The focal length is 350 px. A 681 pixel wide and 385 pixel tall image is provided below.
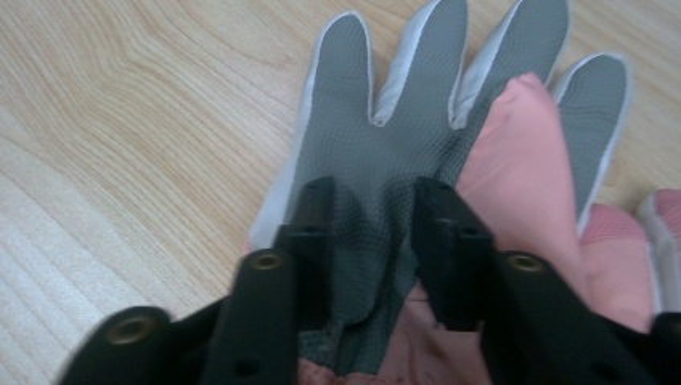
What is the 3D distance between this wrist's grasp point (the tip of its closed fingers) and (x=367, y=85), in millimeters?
41

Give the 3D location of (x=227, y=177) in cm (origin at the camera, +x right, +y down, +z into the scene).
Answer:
(-4.3, -0.6, 13.4)

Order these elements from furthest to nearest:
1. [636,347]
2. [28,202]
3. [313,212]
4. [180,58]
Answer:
[180,58] → [28,202] → [313,212] → [636,347]

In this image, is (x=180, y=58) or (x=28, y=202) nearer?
(x=28, y=202)

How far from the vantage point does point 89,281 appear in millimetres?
118

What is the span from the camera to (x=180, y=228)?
126 mm

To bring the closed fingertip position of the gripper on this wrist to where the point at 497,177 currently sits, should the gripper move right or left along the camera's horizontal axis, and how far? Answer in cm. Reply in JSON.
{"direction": "right", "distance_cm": 3.4}

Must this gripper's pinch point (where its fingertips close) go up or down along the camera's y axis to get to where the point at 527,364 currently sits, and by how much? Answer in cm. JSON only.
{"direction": "down", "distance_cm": 2.0}

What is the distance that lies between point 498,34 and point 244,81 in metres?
0.101

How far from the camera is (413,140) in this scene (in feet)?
0.353

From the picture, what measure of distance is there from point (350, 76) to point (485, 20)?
9.8cm

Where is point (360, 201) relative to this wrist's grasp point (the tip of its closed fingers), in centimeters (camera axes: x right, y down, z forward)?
(-0.3, -0.4, -1.6)

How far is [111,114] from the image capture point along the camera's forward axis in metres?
0.138

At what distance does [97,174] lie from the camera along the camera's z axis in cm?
13.0

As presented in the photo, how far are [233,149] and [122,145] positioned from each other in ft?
0.139

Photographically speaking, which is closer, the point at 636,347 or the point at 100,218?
the point at 636,347

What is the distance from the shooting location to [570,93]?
0.389 ft

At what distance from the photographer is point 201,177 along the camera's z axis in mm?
133

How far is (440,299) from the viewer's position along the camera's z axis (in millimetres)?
78

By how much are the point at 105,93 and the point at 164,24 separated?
0.133 feet

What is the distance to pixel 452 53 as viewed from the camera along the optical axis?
12.7cm

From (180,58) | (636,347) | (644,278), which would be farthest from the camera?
(180,58)

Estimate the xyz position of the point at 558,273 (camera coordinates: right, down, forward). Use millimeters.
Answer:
(41, 15, 66)

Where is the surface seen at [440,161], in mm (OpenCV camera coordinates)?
(31, -10, 108)

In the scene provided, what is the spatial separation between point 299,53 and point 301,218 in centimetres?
9.9

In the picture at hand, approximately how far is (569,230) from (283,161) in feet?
0.317

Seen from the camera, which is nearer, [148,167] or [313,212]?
[313,212]
